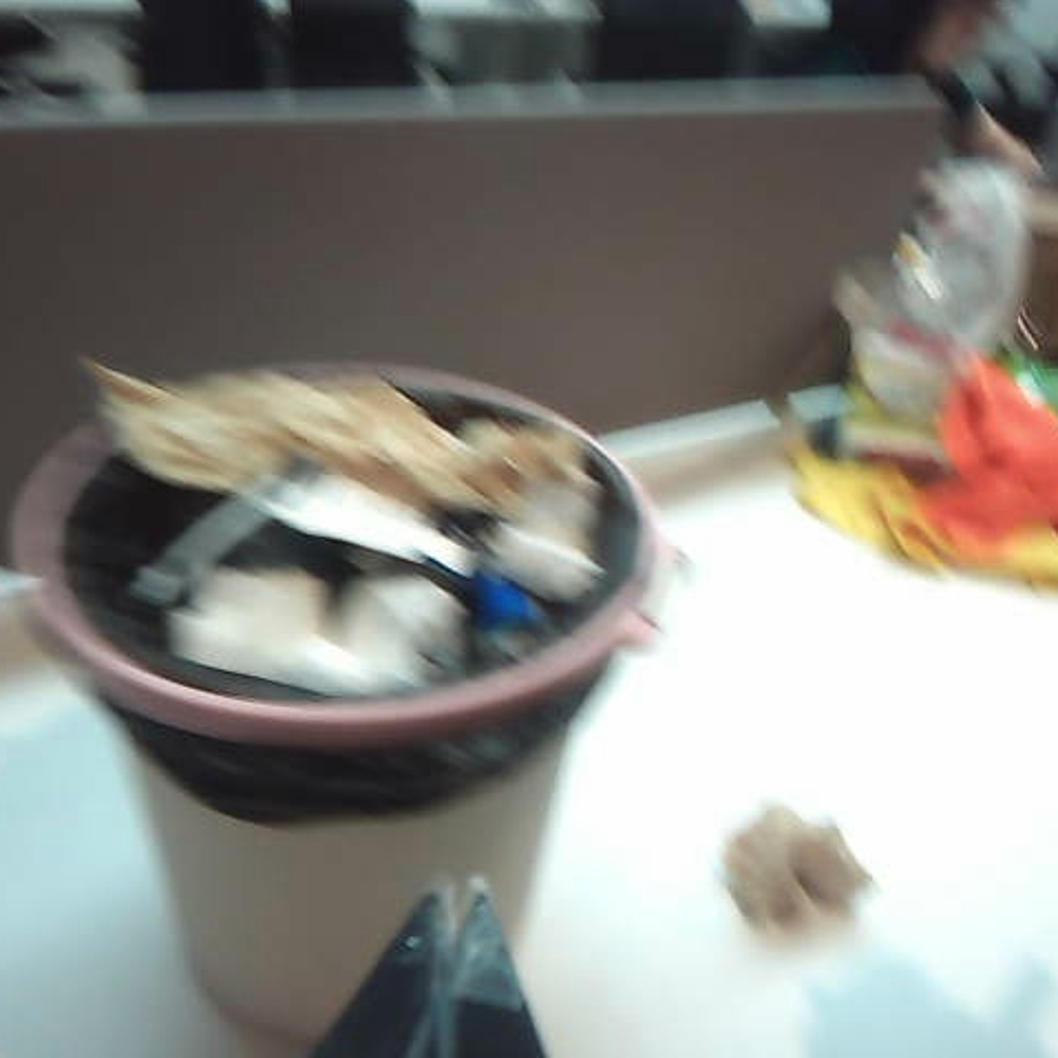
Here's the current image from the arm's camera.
The real width of the wad @ [796, 866] is roughly 0.08 m.
From where the picture was taken, the wad @ [796, 866] is about 0.57 m away.
From the viewpoint of this photo, the trash can @ [336, 661] is 0.38 m away.
